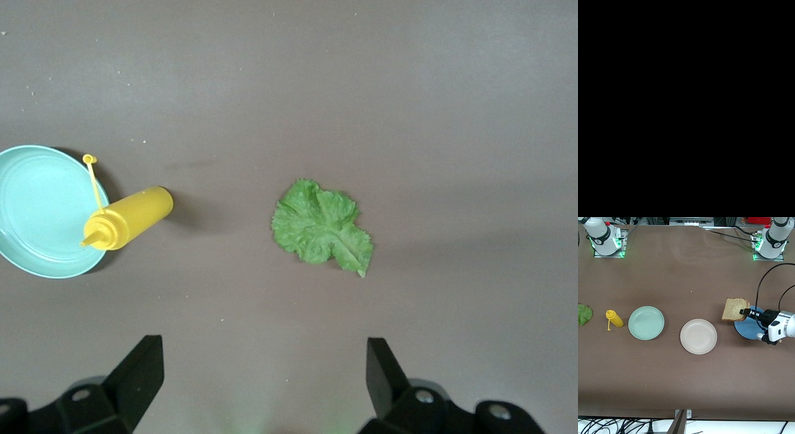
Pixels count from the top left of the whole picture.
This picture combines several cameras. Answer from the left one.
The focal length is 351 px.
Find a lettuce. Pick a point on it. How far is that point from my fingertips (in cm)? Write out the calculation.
Where the fingertips would meet: at (268, 345), depth ≈ 16.4 cm
Lettuce: at (319, 226), depth ≈ 49.7 cm
Forward = object depth - fingertip depth = 49.7 - 16.4 = 33.3 cm
Right of the fingertips ≈ 5.2 cm
Down from the fingertips ≈ -4.9 cm
Straight-line distance = √(forward² + right² + down²) = √(33.3² + 5.2² + (-4.9)²) = 34.1 cm
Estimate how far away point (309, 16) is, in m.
0.437
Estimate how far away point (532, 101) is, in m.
0.450
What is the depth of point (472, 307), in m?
0.530
